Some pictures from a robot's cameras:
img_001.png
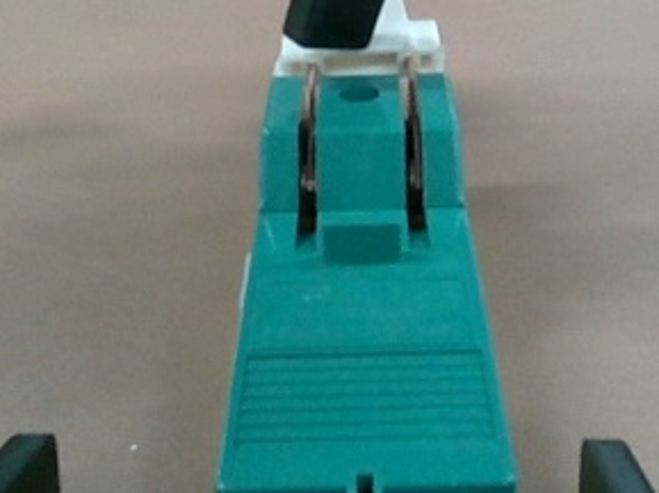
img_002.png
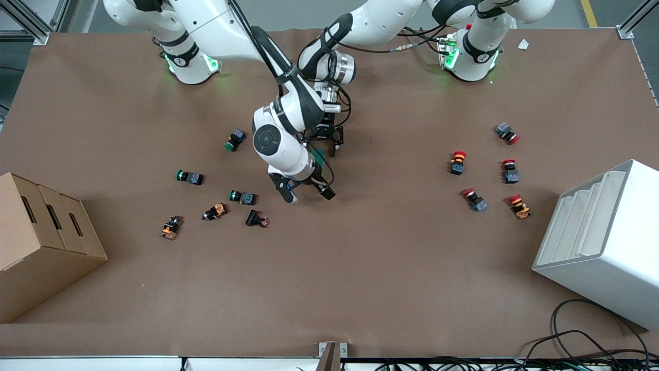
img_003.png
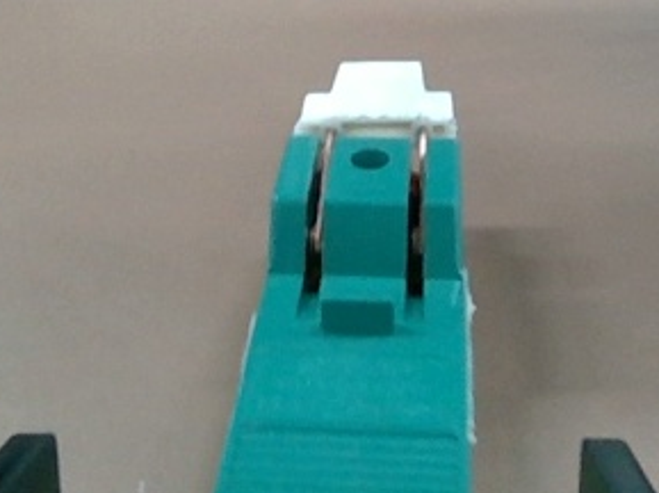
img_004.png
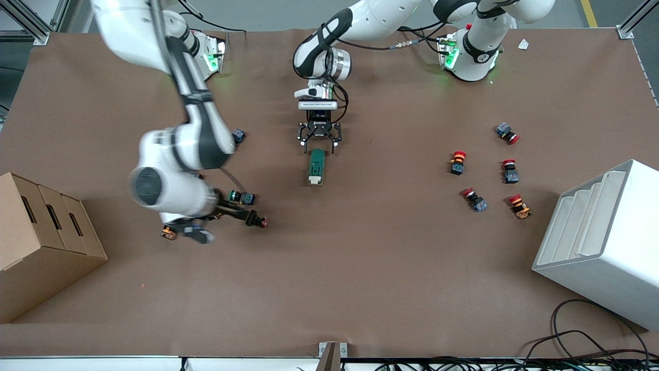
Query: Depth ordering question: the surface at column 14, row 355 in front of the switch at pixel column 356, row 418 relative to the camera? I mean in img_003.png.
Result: No.
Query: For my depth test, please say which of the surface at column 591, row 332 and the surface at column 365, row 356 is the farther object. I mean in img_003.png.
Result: Looks like the surface at column 591, row 332.
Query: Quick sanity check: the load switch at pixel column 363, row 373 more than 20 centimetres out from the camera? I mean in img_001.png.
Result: No.
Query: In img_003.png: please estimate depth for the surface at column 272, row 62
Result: Roughly 35.0 centimetres from the viewpoint.
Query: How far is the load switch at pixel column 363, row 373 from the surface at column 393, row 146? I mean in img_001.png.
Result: I'd say 5.2 centimetres.
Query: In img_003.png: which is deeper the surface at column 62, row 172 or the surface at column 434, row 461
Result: The surface at column 62, row 172 is the farther one.
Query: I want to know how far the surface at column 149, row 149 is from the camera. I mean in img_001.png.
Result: Maybe 27.3 centimetres.
